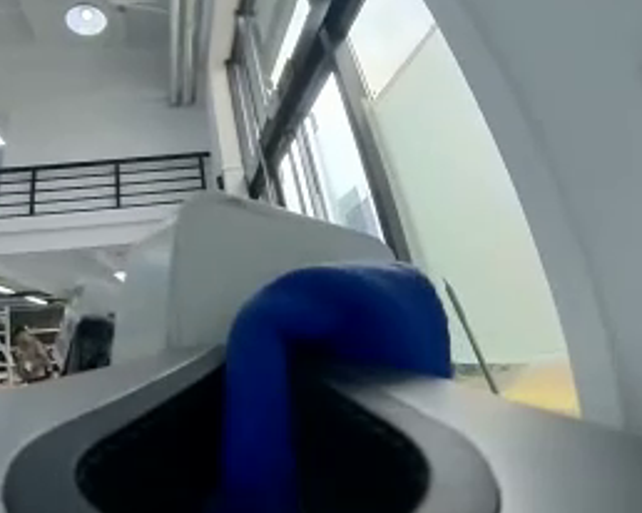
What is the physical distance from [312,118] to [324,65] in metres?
0.43

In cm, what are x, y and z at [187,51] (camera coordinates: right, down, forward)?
(-173.2, -266.9, 425.1)

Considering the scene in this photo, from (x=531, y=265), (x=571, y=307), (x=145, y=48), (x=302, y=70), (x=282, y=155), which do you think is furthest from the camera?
(x=145, y=48)

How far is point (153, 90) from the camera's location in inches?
196.68

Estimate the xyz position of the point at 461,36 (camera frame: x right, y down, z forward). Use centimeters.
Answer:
(33.3, -47.5, 74.0)

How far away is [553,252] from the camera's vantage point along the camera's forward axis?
68.6 cm

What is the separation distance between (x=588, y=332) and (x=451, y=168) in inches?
33.00

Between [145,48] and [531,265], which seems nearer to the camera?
[531,265]

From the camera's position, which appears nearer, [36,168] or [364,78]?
[364,78]

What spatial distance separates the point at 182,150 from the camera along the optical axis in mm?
5085

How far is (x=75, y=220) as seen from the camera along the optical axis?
4.30m

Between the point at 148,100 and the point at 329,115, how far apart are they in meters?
4.13

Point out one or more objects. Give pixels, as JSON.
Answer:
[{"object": "cloth", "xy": [272, 454]}, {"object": "box", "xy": [210, 255]}]

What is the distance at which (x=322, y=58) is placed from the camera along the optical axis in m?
1.96

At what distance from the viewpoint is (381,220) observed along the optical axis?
5.706ft

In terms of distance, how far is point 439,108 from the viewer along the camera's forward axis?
52.00 inches

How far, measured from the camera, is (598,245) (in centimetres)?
61.0

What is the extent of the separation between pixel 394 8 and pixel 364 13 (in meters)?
0.26
